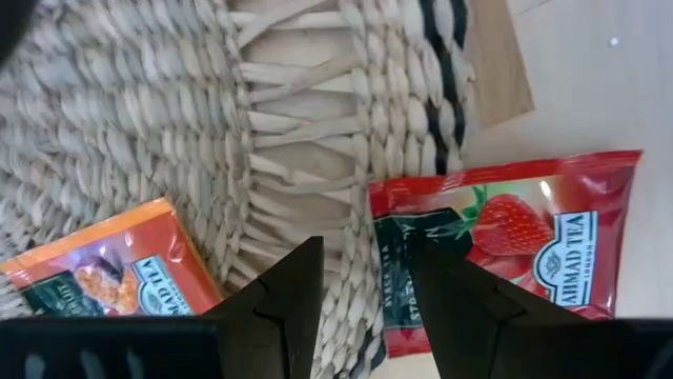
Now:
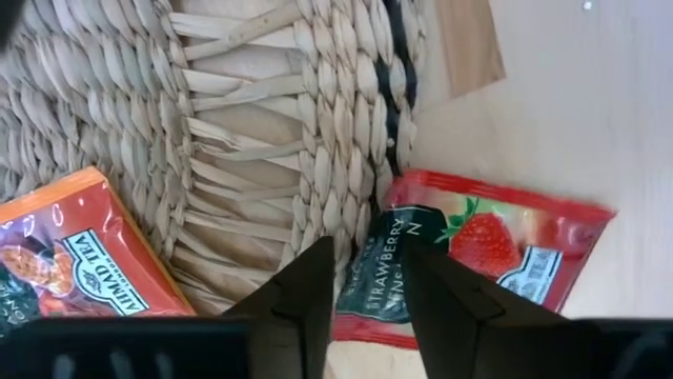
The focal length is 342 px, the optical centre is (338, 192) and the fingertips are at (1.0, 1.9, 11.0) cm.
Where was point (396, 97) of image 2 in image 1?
[445, 137]
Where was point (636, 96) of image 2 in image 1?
out of view
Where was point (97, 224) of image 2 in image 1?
[162, 250]
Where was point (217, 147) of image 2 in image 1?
[274, 181]
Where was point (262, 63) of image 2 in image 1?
[320, 106]
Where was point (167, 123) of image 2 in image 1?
[231, 159]
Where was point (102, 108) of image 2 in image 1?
[174, 146]
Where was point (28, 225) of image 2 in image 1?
[102, 249]
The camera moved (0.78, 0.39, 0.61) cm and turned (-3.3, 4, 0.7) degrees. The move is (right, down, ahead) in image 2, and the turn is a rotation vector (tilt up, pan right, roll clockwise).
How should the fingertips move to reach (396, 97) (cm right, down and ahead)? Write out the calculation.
Match in image 1: (445, 137)
Lens distortion: small
With the camera's turn undone = (445, 137) rotated by (3.3, -4, -0.7) degrees = (420, 117)
Shift in x = 420 - 396 = 24 px
Pixels from centre = 420 - 338 = 82 px
Depth = (focal length * move right - pixels from centre * move ahead) / shift = (342 * 0.78 - 82 * 0.61) / 24 = (266.76 - 50.02) / 24 = 216.74 / 24 = 9.0 cm
Right of the camera = (x - centre x) * depth / focal length = (396 - 338) * 9.0 / 342 = 1.5 cm
Down from the camera = (y - centre y) * depth / focal length = (97 - 192) * 9.0 / 342 = -2.5 cm
Offset = (right, down, depth) - fingertips = (1.5, -2.5, 9.0) - (1.0, 1.9, 11.0) = (0.5, -4.4, -2.0) cm
Would closing now pinch that exact spot? no
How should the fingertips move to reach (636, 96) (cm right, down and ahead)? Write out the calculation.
Match in image 1: out of view, so can't triangulate
Estimated depth ~ 9.1 cm
Right of the camera ~ 8.1 cm
Down from the camera ~ -2.6 cm
Offset = (right, down, depth) - fingertips = (8.1, -2.6, 9.1) - (1.0, 1.9, 11.0) = (7.1, -4.5, -1.9) cm
Would closing now pinch that exact spot? no
